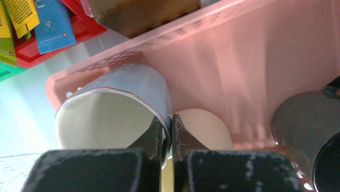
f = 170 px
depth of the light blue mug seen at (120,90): 11 cm
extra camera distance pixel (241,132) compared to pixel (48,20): 7 cm
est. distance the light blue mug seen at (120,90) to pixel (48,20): 12 cm
